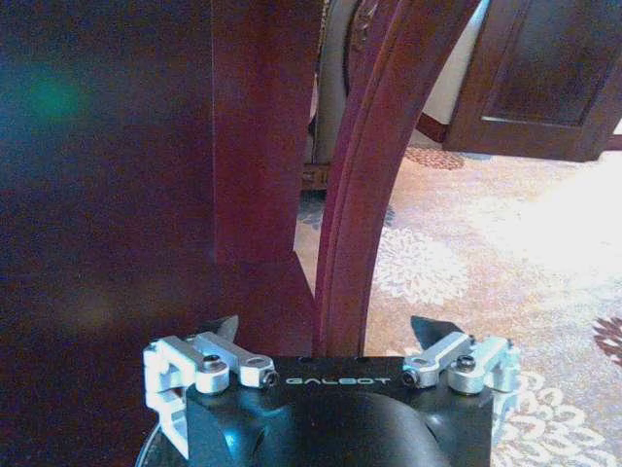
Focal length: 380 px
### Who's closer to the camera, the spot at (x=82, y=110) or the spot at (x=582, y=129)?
The spot at (x=82, y=110)

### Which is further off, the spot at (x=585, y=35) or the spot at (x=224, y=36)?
The spot at (x=585, y=35)

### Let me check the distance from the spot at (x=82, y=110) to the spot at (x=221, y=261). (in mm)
378 mm

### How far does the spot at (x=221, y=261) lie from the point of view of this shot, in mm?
817 mm

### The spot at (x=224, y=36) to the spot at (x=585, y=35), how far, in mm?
1642 mm

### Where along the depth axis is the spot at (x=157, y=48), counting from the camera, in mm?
577 mm

